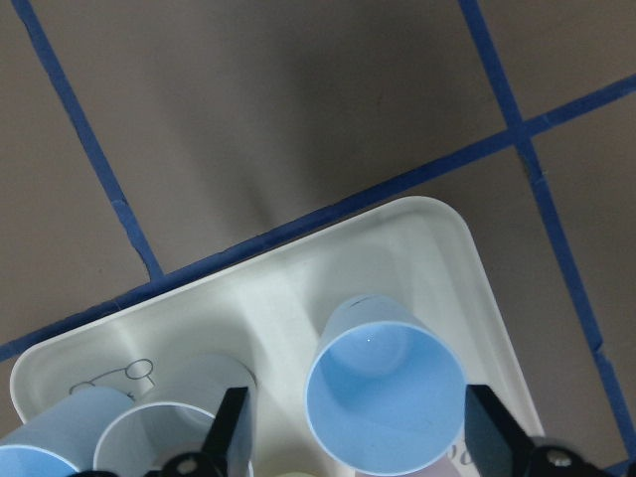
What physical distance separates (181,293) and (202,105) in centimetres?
11.7

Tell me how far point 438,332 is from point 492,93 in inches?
5.93

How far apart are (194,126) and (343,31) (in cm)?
10.5

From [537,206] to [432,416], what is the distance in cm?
14.5

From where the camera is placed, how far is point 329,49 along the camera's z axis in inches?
10.70

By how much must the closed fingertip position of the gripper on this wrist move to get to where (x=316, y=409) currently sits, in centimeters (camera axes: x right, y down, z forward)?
(-1.4, 2.5, 6.5)

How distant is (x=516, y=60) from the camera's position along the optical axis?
273 mm

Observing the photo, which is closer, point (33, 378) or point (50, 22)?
point (50, 22)

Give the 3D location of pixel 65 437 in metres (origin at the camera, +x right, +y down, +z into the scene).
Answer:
(-0.133, 0.103, 0.239)

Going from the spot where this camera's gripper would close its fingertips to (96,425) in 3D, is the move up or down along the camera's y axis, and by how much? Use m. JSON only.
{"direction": "down", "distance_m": 0.046}

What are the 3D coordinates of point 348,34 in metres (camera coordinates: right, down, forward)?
(0.016, -0.121, 0.271)

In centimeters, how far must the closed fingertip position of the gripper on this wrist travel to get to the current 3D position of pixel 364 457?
8.0

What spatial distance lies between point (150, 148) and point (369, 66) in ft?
0.462

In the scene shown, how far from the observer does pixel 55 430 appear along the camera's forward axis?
242 mm

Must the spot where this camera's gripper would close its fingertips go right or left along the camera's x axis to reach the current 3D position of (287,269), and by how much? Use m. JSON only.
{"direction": "left", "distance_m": 0.033}

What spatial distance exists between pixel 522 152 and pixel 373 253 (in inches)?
4.31

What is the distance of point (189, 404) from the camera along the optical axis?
21.3 centimetres

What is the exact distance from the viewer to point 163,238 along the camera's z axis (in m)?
0.289

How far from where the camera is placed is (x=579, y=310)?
0.972ft

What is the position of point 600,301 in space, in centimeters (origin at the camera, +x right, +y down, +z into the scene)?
(18.0, 3.9, 29.5)

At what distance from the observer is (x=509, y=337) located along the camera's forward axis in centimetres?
29.9

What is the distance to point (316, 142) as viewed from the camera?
280mm

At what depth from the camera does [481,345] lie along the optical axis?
0.297 m

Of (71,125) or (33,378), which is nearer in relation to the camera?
(71,125)
